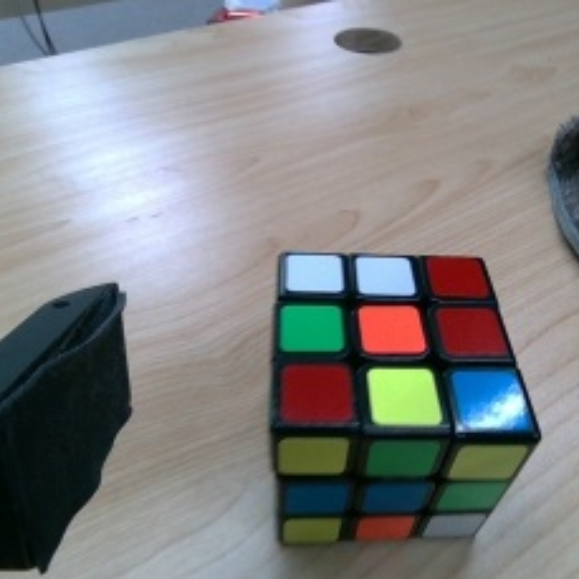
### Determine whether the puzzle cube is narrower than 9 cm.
Yep.

